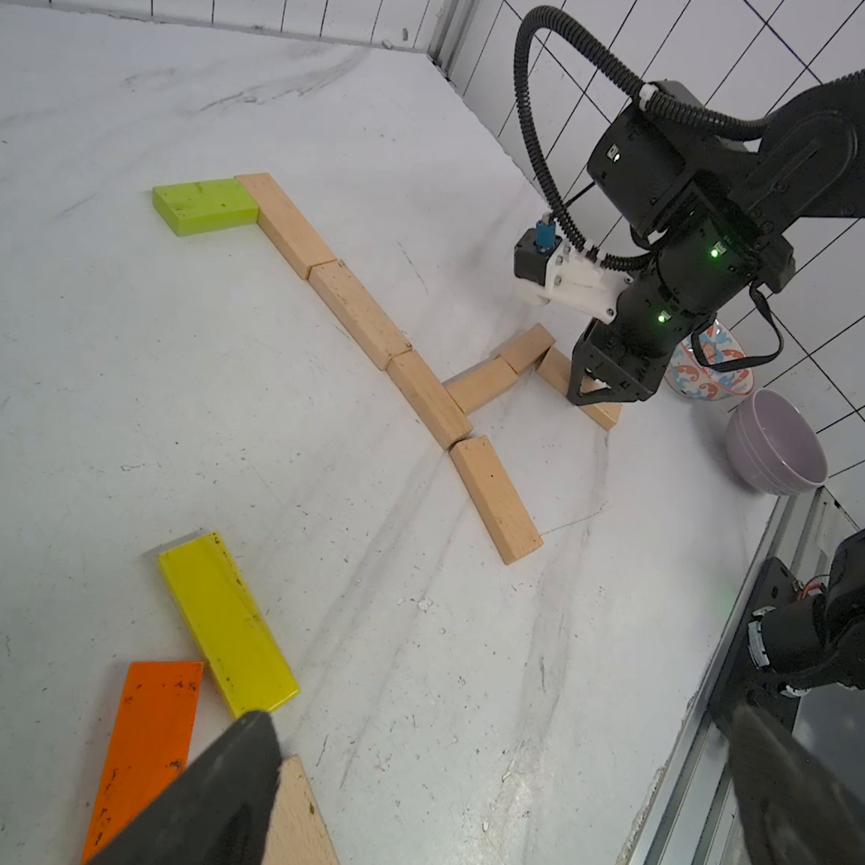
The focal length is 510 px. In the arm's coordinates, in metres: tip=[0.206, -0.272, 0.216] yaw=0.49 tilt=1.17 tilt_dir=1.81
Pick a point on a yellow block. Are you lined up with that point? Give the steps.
Yellow block: pixel (254, 680)
Going straight down, the gripper lands at: (279, 800)
Offset right in the picture ~ -0.024 m
Offset up in the picture ~ 0.044 m
Picture right, in the arm's axes = (cos(yaw), sin(yaw)) = (cos(0.49), sin(0.49)) = (0.882, 0.471)
Picture up, in the arm's axes = (-sin(yaw), cos(yaw)) = (-0.471, 0.882)
Move = offset right * picture right + offset up * picture up = -0.024 * (0.882, 0.471) + 0.044 * (-0.471, 0.882) = (-0.042, 0.028) m
Target = tip + move = (0.206, -0.272) + (-0.042, 0.028) = (0.164, -0.244) m
Distance to move = sqrt((-0.042)**2 + 0.028**2) = 0.050 m
Lined up (within 0.02 m)? 0.050 >= 0.02, so no
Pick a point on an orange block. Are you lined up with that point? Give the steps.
Orange block: pixel (154, 711)
Going straight down, the gripper lands at: (279, 800)
Offset right in the picture ~ -0.061 m
Offset up in the picture ~ 0.028 m
Picture right, in the arm's axes = (cos(yaw), sin(yaw)) = (cos(0.49), sin(0.49)) = (0.882, 0.471)
Picture up, in the arm's axes = (-sin(yaw), cos(yaw)) = (-0.471, 0.882)
Move = offset right * picture right + offset up * picture up = -0.061 * (0.882, 0.471) + 0.028 * (-0.471, 0.882) = (-0.067, -0.004) m
Target = tip + move = (0.206, -0.272) + (-0.067, -0.004) = (0.139, -0.276) m
Distance to move = sqrt((-0.067)**2 + (-0.004)**2) = 0.067 m
Lined up (within 0.02 m)? 0.067 >= 0.02, so no
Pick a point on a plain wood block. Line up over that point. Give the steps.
Plain wood block: pixel (515, 535)
Going straight down, the gripper lands at: (279, 800)
Offset right in the picture ~ 0.123 m
Offset up in the picture ~ 0.150 m
Picture right, in the arm's axes = (cos(yaw), sin(yaw)) = (cos(0.49), sin(0.49)) = (0.882, 0.471)
Picture up, in the arm's axes = (-sin(yaw), cos(yaw)) = (-0.471, 0.882)
Move = offset right * picture right + offset up * picture up = 0.123 * (0.882, 0.471) + 0.150 * (-0.471, 0.882) = (0.038, 0.190) m
Target = tip + move = (0.206, -0.272) + (0.038, 0.190) = (0.244, -0.082) m
Distance to move = sqrt(0.038**2 + 0.190**2) = 0.194 m
Lined up before the move (within 0.02 m)? 0.194 >= 0.02, so no
